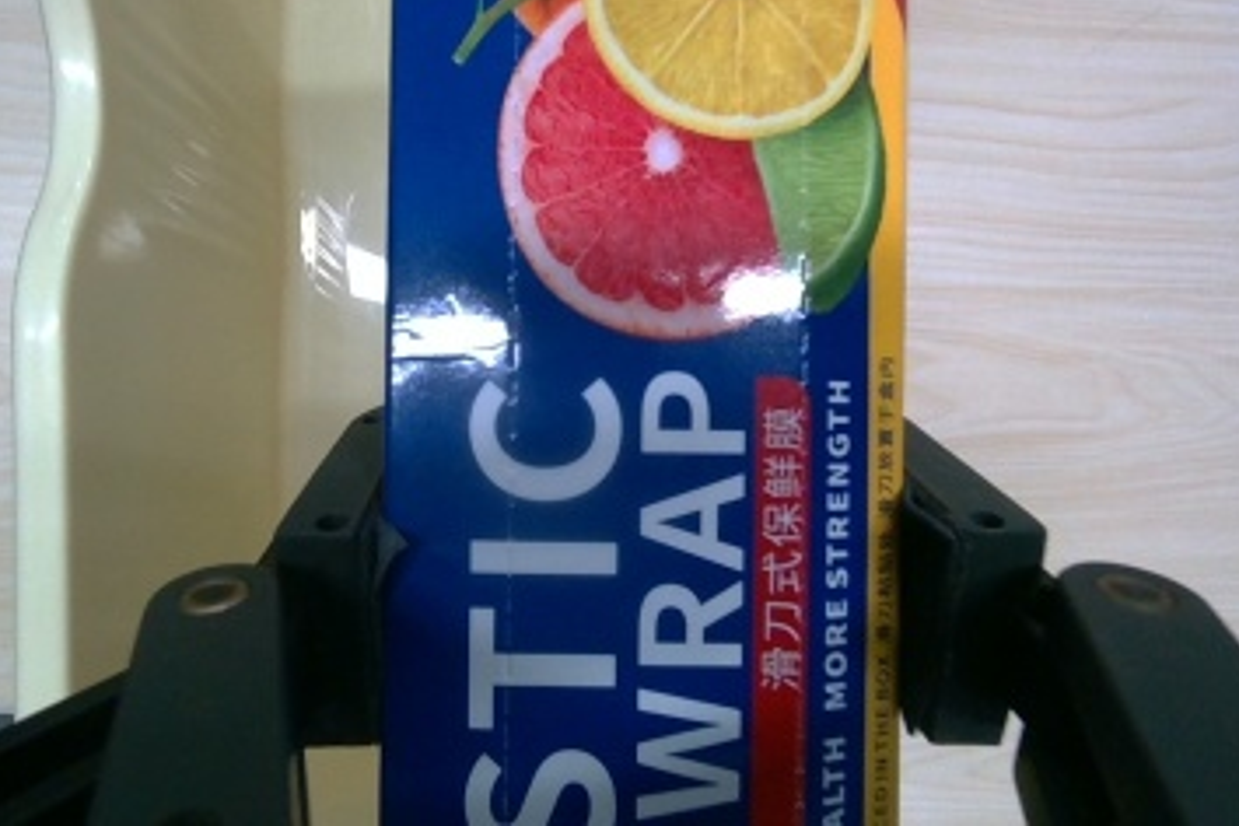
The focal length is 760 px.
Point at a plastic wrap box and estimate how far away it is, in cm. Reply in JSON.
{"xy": [628, 512], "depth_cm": 7.8}
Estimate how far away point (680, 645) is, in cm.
7.8
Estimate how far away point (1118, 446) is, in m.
0.348
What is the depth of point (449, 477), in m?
0.078
